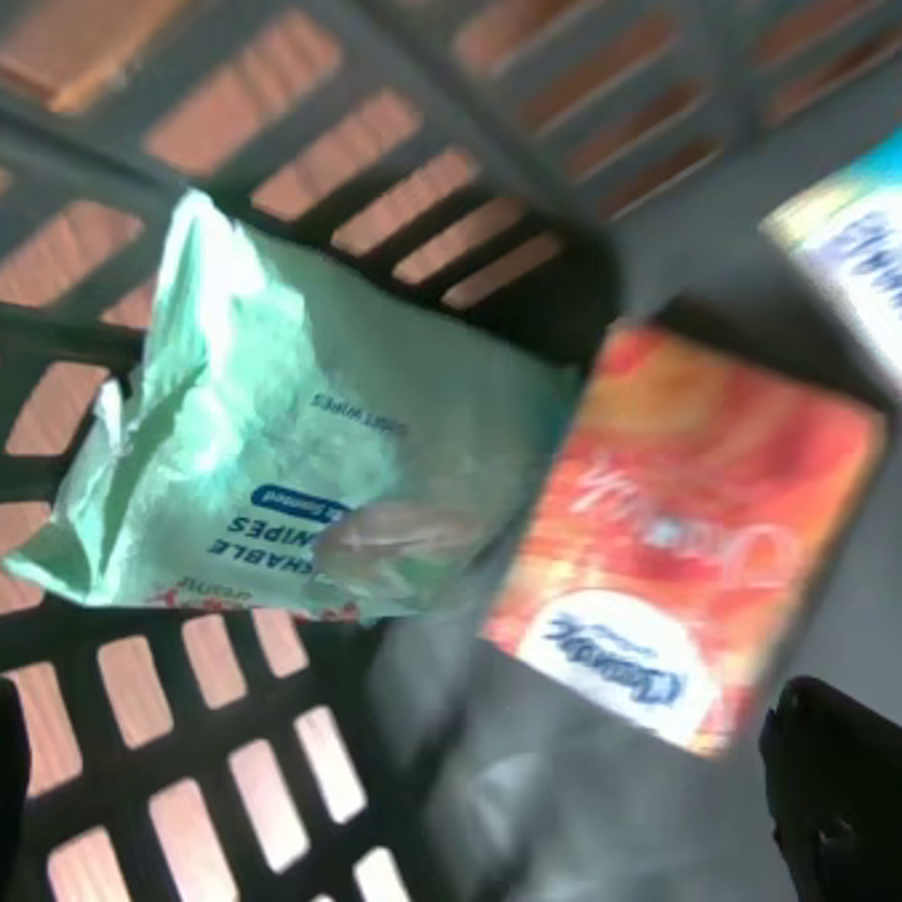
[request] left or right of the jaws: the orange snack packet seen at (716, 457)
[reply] The orange snack packet seen at (716, 457) is positioned to the gripper's right.
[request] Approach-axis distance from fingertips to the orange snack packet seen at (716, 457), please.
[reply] The approach depth from the fingertips to the orange snack packet seen at (716, 457) is about 7.1 centimetres.
